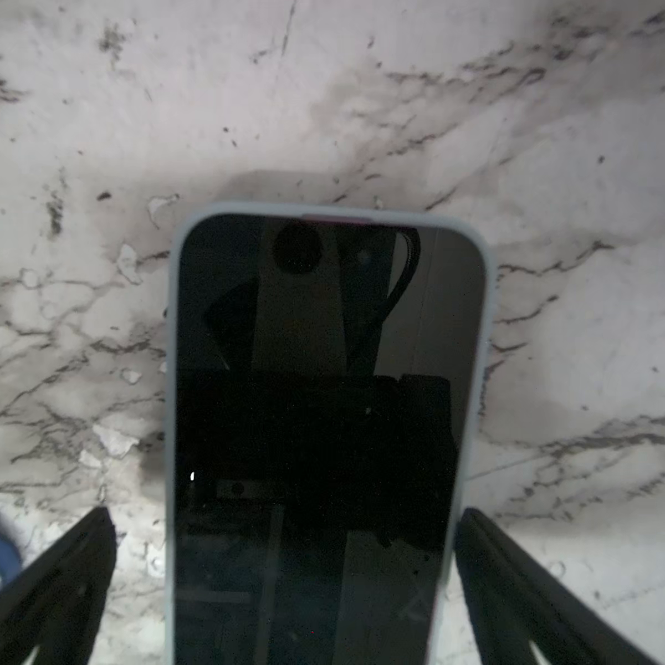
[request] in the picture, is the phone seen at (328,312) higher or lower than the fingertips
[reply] The phone seen at (328,312) is higher in the picture.
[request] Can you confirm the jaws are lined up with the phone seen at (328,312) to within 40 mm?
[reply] no
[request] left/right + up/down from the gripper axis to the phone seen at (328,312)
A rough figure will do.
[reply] It's 11 mm to the right and 49 mm up in the gripper's frame.
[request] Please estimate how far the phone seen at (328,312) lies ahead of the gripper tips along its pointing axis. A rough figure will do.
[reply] 18 mm along the approach axis.
